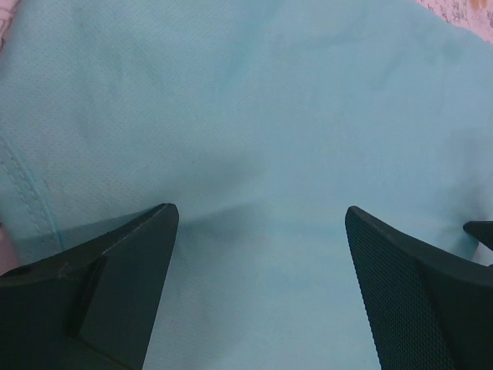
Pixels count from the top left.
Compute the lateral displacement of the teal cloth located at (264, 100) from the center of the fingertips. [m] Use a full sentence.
The left/right displacement of the teal cloth relative to the tool tip is 0.003 m to the right.
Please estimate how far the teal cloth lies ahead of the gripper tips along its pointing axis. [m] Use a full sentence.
The fingertips would draw even with the teal cloth after a forward move of 0.074 m.
